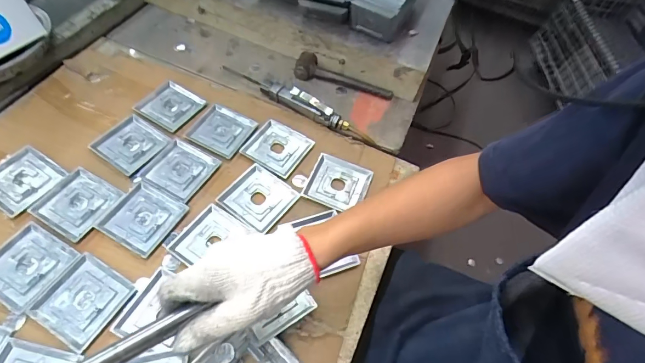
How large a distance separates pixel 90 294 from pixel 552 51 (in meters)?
1.853

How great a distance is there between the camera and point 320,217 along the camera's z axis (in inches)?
22.08

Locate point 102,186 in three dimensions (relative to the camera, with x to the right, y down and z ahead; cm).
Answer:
(-32.3, 0.7, 55.1)

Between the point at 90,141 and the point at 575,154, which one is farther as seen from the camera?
the point at 90,141

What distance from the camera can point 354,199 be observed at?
0.594 meters

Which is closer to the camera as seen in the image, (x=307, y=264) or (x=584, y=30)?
(x=307, y=264)

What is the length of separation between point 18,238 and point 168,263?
203mm

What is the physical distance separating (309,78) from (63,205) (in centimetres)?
45.9

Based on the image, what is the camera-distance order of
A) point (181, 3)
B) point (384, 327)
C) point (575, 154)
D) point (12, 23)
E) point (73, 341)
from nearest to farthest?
1. point (575, 154)
2. point (73, 341)
3. point (384, 327)
4. point (12, 23)
5. point (181, 3)

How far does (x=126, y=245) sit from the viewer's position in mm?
501

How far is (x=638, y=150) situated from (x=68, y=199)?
63.7cm

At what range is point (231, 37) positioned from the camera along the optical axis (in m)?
0.802

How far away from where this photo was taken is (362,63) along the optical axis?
708 mm

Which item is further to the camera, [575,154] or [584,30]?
[584,30]

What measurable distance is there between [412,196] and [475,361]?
21.9 centimetres

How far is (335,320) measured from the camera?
0.488 m

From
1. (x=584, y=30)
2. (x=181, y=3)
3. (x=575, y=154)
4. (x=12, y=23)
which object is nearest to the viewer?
(x=575, y=154)

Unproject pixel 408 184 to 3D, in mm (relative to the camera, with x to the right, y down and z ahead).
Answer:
(90, 3, 412)

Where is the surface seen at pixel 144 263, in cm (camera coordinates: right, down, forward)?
(-23.2, 10.7, 49.2)

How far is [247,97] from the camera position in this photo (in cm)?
70.1

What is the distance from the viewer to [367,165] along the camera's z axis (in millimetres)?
636

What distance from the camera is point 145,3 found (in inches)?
33.92

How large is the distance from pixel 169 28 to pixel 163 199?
45.3 cm
